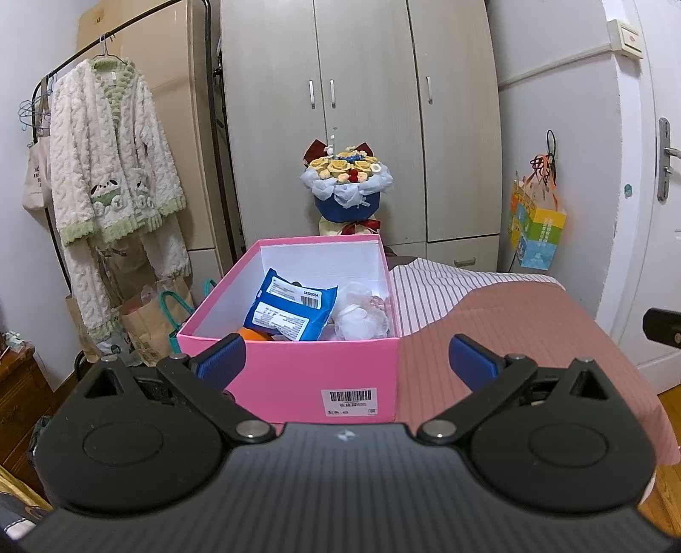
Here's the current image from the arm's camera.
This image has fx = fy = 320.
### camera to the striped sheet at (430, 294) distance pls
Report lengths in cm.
52.8 centimeters from the camera.

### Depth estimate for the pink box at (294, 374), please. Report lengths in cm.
I'd say 26.6 centimeters.

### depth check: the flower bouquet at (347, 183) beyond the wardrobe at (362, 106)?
No

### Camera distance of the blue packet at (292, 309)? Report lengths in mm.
364 millimeters.

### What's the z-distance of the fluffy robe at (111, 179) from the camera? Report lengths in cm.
The camera is 79.8 centimeters from the fluffy robe at (111, 179).

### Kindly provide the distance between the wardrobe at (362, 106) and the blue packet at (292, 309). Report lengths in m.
It's about 0.927 meters.

